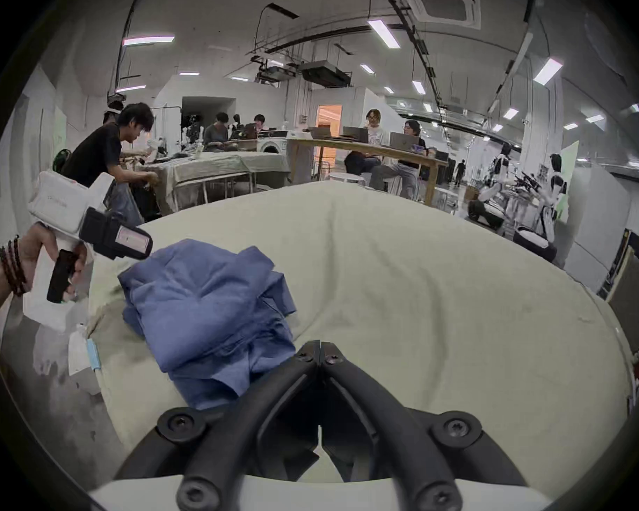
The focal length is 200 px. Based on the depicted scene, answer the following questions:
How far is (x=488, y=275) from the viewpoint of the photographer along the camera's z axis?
1.197ft

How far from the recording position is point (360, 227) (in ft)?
1.697

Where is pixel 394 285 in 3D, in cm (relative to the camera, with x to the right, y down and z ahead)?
(12.3, 5.0, 31.0)

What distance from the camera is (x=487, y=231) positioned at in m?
0.698

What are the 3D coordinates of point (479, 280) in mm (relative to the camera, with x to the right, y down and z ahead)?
(350, 56, 342)

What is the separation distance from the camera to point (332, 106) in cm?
594.9

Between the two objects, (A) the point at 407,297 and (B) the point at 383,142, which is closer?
(A) the point at 407,297

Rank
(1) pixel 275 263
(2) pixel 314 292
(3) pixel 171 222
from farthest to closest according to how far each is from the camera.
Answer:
(3) pixel 171 222 > (1) pixel 275 263 > (2) pixel 314 292

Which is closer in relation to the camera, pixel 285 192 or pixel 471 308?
pixel 471 308

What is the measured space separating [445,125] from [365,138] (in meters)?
6.887

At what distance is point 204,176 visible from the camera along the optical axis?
1.167 meters

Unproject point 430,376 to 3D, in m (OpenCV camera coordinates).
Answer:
(0.123, 0.135, 0.171)

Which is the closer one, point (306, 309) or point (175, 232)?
point (306, 309)

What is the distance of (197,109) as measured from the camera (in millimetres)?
4634

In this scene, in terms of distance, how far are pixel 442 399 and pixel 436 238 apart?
477mm

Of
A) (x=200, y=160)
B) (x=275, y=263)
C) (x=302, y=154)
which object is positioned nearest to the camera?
(x=275, y=263)

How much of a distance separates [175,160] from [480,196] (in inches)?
164.54

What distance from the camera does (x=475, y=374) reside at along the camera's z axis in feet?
0.538

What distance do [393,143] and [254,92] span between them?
6.241 metres

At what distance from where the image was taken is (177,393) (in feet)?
0.444

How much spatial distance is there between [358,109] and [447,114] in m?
3.666

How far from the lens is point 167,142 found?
3805 mm

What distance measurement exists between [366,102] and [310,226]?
7.166 meters
